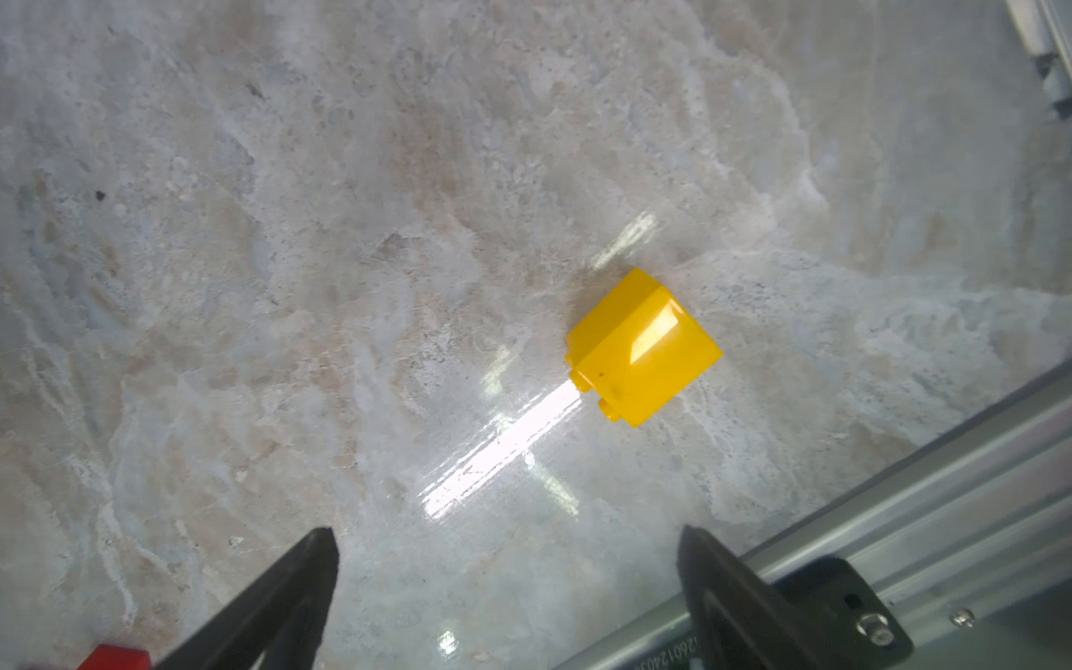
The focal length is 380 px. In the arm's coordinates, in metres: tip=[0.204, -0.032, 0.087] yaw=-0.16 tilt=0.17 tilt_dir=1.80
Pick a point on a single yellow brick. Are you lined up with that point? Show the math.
Single yellow brick: pixel (644, 348)
Going straight down, the gripper lands at: (516, 397)
Gap right in the image ≈ 0.043 m
Gap up in the image ≈ 0.034 m
Image right, in the arm's axes = (cos(yaw), sin(yaw)) = (cos(-0.16), sin(-0.16)) = (0.987, -0.159)
Image up, in the arm's axes = (-sin(yaw), cos(yaw)) = (0.159, 0.987)
Move = gap right × image right + gap up × image up = 0.043 × (0.987, -0.159) + 0.034 × (0.159, 0.987) = (0.048, 0.027) m
Goal = tip + move = (0.204, -0.032) + (0.048, 0.027) = (0.252, -0.005) m
Distance to move = √(0.048² + 0.027²) = 0.055 m
Lined up (within 0.02 m)? 0.055 ≥ 0.02, so no
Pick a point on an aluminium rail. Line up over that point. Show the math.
Aluminium rail: pixel (870, 522)
Going straight down, the gripper lands at: (516, 397)
Gap right in the image ≈ 0.165 m
Gap up in the image ≈ -0.055 m
Image right, in the arm's axes = (cos(yaw), sin(yaw)) = (cos(-0.16), sin(-0.16)) = (0.987, -0.159)
Image up, in the arm's axes = (-sin(yaw), cos(yaw)) = (0.159, 0.987)
Move = gap right × image right + gap up × image up = 0.165 × (0.987, -0.159) + (-0.055) × (0.159, 0.987) = (0.154, -0.081) m
Goal = tip + move = (0.204, -0.032) + (0.154, -0.081) = (0.358, -0.113) m
Distance to move = √(0.154² + (-0.081)²) = 0.174 m
Lined up already (within 0.02 m)? 0.174 ≥ 0.02, so no
